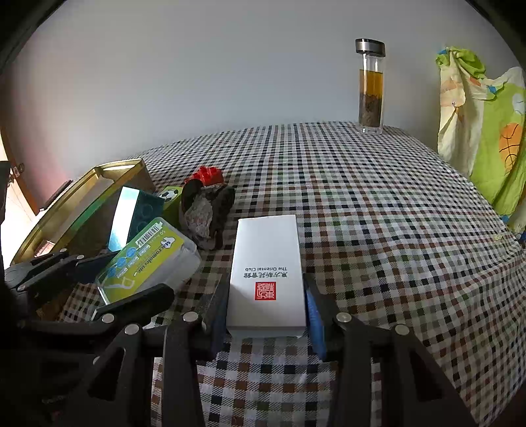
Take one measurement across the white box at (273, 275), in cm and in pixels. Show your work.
True size ≈ 3.9 cm
Edges: (230, 277), (301, 275)
Size in pixels = √((301 − 230)² + (277 − 275)²) = 71 px
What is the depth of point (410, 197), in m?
0.195
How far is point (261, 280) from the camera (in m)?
0.106
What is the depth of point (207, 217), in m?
0.159
